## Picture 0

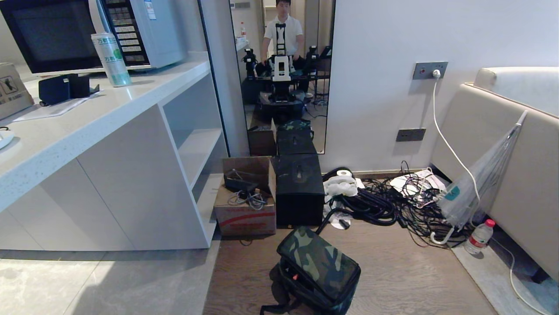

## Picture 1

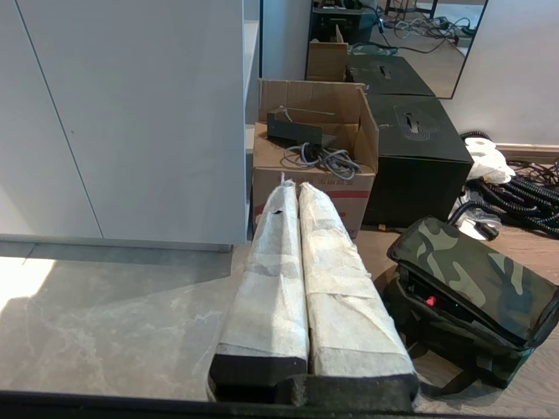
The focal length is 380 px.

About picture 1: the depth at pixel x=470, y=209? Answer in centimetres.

approximately 110.7 centimeters

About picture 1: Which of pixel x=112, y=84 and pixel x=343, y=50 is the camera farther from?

pixel x=343, y=50

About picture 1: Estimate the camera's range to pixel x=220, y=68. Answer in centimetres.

approximately 55.9 centimeters

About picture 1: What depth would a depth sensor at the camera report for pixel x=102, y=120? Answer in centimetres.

approximately 61.2 centimeters

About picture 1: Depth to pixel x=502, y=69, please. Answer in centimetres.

approximately 117.6 centimeters

